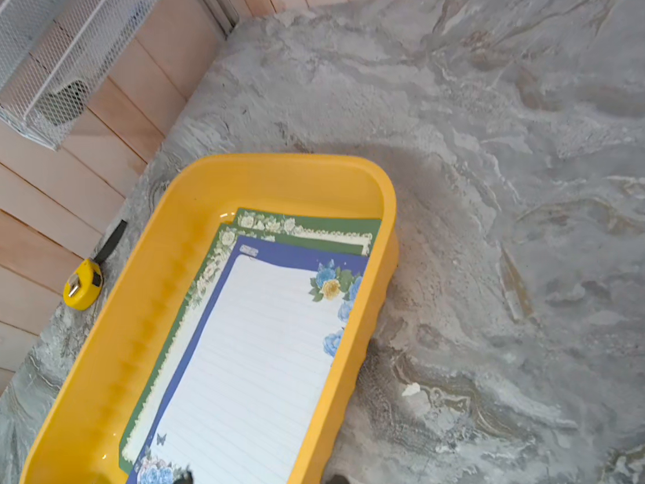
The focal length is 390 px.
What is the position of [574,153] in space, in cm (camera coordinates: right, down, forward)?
(17.5, -5.6, 31.6)

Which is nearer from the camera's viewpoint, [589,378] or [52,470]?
[589,378]

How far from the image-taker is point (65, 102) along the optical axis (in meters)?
0.430

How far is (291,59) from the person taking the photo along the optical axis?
1.771ft

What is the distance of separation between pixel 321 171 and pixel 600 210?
188mm

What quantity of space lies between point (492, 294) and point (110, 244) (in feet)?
1.550

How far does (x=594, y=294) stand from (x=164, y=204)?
1.170 feet

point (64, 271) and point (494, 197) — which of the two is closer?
point (494, 197)

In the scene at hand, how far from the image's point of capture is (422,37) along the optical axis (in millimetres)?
445

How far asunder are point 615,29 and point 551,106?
73 mm

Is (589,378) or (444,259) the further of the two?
(444,259)

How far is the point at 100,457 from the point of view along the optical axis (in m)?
0.332

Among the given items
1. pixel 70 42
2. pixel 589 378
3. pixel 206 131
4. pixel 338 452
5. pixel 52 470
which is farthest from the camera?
pixel 206 131

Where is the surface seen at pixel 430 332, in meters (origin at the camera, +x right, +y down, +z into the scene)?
(0.074, 0.062, 0.290)

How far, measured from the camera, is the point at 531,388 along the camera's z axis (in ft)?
0.824

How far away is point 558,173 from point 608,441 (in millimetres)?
168

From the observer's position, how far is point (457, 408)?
260 millimetres

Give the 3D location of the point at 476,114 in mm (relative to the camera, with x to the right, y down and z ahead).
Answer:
(127, -99, 369)

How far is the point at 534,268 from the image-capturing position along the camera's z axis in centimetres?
28.6

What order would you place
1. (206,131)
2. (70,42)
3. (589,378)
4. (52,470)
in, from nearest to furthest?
(589,378) → (52,470) → (70,42) → (206,131)

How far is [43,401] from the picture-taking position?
0.422 meters

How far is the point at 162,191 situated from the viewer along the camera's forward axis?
528 mm

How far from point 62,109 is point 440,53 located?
417 millimetres
